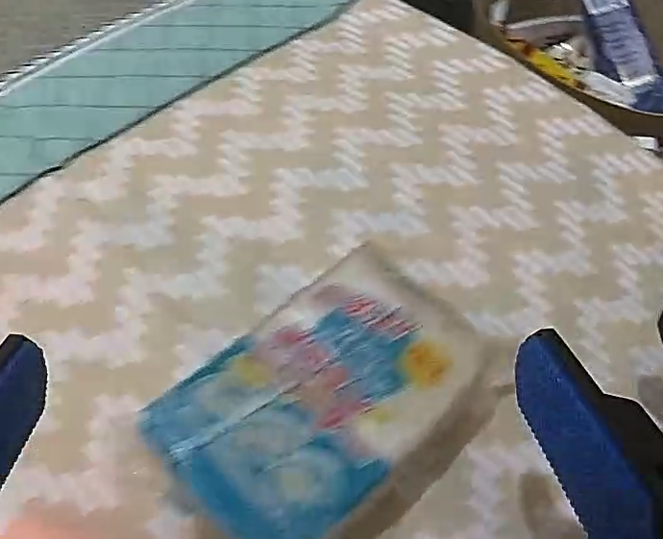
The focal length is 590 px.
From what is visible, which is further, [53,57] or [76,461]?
[53,57]

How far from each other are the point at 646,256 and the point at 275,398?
197 mm

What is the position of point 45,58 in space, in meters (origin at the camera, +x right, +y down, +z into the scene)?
(-0.171, -0.123, 0.307)

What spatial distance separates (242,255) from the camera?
23.9cm

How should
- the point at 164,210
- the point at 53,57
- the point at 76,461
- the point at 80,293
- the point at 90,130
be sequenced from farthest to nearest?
the point at 53,57
the point at 90,130
the point at 164,210
the point at 80,293
the point at 76,461

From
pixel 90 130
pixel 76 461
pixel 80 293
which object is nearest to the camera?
pixel 76 461

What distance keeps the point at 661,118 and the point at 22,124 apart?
0.39 metres

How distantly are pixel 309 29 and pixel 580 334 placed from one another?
0.23m

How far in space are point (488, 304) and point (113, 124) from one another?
198mm

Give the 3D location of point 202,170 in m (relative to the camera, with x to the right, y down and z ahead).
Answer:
(-0.059, -0.045, 0.263)

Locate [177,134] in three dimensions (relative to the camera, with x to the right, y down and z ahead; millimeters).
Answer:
(-75, -65, 276)

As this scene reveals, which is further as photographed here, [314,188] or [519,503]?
[314,188]

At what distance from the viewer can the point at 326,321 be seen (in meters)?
0.18

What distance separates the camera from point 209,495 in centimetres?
15.0

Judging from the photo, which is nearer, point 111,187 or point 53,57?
point 111,187

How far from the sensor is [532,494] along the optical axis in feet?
0.64

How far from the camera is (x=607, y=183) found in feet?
0.92

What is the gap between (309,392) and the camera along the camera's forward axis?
171 millimetres

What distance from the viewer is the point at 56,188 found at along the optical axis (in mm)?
249

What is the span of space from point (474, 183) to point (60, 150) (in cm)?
20.2

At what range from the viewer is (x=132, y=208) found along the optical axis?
0.25 metres

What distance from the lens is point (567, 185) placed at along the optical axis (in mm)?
279

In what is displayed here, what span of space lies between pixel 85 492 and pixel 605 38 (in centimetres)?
44.9
